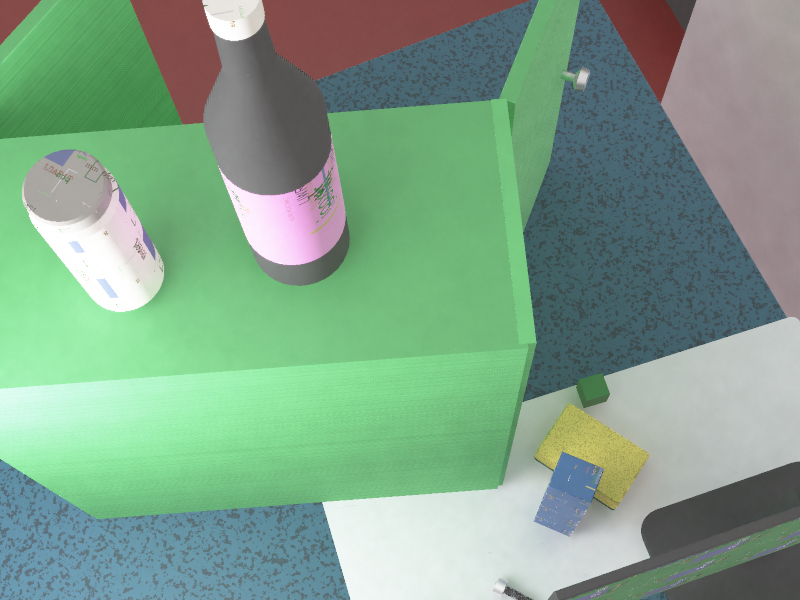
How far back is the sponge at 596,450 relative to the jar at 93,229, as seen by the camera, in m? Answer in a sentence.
How much farther the sponge at 596,450 is than the jar at 93,229 from the camera: 0.53 metres.
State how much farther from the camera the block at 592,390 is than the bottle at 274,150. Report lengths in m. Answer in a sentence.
The depth of the block at 592,390 minus the depth of the bottle at 274,150 comes out to 0.62 metres.
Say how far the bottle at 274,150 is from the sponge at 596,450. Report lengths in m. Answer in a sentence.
Measured point to point, the bottle at 274,150 and the sponge at 596,450 are 0.71 metres apart.
